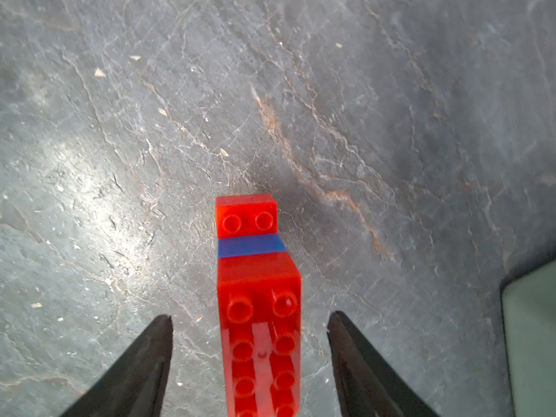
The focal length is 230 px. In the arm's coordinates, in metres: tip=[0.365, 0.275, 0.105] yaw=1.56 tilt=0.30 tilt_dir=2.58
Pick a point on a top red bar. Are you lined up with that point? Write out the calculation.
Top red bar: pixel (260, 325)
Spot straight below the gripper: (251, 335)
Error right in the picture ≈ 0.002 m
Error up in the picture ≈ 0.009 m
Picture right, in the arm's axes = (cos(yaw), sin(yaw)) = (cos(1.56), sin(1.56)) = (0.011, 1.000)
Picture up, in the arm's axes = (-sin(yaw), cos(yaw)) = (-1.000, 0.011)
Move = error right × picture right + error up × picture up = 0.002 × (0.011, 1.000) + 0.009 × (-1.000, 0.011) = (-0.009, 0.002) m
Target = tip + move = (0.365, 0.275) + (-0.009, 0.002) = (0.356, 0.277) m
Length of the move = √((-0.009)² + 0.002²) = 0.009 m
Lined up (within 0.02 m)? 0.009 < 0.02, so yes
